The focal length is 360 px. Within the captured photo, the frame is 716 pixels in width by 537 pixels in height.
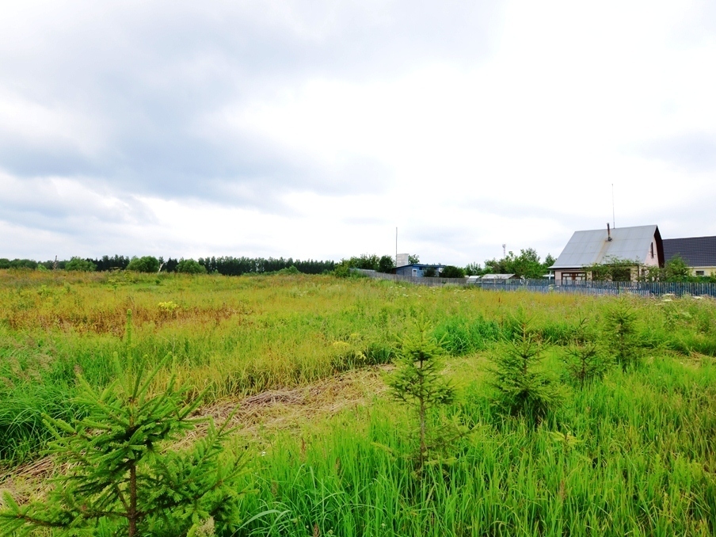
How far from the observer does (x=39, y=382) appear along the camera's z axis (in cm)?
366

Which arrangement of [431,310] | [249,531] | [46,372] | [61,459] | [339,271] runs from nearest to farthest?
[61,459] < [249,531] < [46,372] < [431,310] < [339,271]

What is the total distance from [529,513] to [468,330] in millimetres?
5216

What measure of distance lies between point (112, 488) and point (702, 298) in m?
15.1

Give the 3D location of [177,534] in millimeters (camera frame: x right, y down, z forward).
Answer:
(-656, 967, 1280)

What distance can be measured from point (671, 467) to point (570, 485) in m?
0.90

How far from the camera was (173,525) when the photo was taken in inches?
49.6

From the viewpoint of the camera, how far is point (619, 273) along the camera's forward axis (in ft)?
104

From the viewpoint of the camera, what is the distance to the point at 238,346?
17.9 feet

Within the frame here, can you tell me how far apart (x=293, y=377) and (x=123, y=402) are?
3.62m

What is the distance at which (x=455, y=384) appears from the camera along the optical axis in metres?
2.50

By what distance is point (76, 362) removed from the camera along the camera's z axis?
432 cm

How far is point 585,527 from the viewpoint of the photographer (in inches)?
74.8

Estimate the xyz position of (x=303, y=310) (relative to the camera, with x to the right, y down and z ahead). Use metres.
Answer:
(-1.46, 1.15, 9.54)

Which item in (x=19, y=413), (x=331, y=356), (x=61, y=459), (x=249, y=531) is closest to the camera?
(x=61, y=459)

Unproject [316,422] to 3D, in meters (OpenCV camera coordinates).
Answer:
(-0.39, 1.43, 3.30)

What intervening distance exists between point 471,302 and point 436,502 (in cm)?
961

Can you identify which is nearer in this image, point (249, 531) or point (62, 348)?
point (249, 531)

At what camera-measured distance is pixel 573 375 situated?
13.7 feet

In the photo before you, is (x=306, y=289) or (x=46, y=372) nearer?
(x=46, y=372)

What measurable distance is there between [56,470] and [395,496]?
8.31ft

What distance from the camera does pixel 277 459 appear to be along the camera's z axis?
237 cm

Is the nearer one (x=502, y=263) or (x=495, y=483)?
(x=495, y=483)
